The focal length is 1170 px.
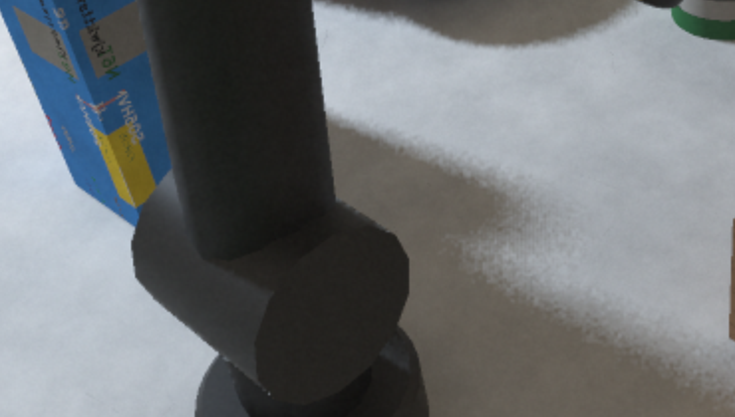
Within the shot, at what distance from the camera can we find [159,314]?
61.2cm

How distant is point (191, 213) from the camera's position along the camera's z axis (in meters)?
0.430

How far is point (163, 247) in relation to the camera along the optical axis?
45.7cm

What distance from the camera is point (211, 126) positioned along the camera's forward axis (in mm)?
397

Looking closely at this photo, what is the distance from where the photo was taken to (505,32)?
0.749 meters

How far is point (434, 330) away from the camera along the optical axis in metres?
0.570

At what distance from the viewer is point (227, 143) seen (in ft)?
1.316
